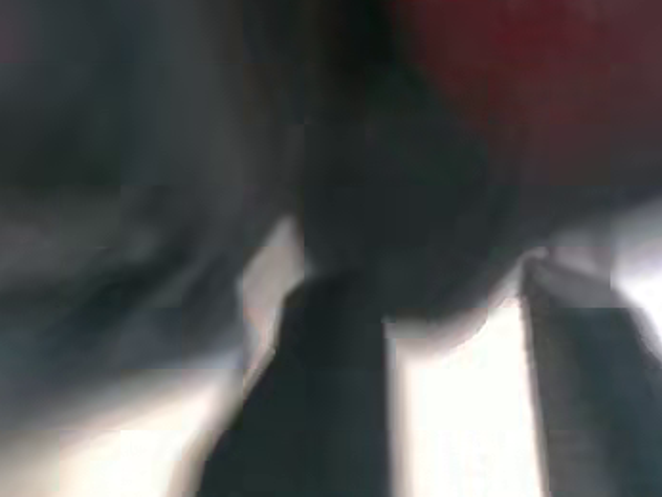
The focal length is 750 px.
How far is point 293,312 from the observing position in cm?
8.2

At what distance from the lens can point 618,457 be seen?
63mm

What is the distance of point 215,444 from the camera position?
0.228ft

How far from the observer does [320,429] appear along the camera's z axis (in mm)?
66

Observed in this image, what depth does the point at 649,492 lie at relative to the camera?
0.061 m

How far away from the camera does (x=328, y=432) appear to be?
0.066 meters
